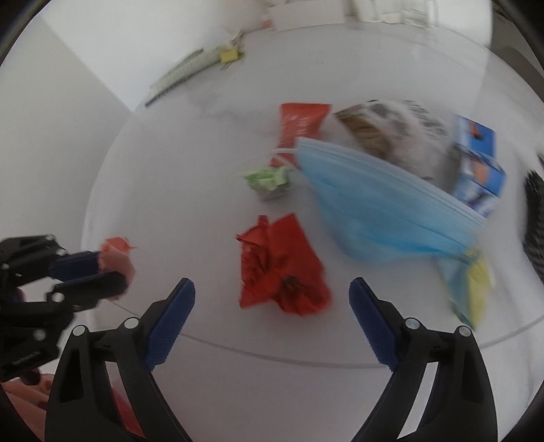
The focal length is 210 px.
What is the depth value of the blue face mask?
Around 0.112 m
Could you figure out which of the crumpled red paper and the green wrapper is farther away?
The green wrapper
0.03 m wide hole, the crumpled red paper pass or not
No
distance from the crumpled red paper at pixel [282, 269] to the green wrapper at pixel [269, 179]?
Around 0.079 m
